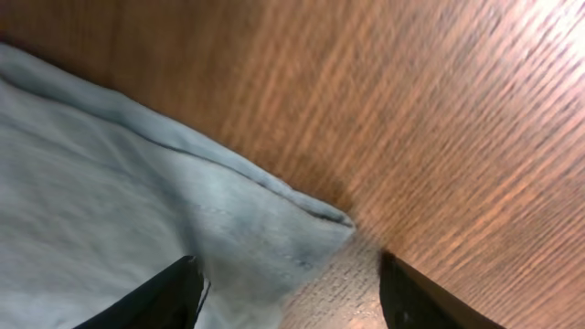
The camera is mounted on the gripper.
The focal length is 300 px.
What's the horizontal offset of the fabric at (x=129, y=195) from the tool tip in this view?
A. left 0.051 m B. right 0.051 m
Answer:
A. left 0.051 m
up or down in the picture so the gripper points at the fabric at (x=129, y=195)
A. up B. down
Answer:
A. up
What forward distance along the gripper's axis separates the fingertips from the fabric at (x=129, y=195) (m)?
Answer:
0.009 m.
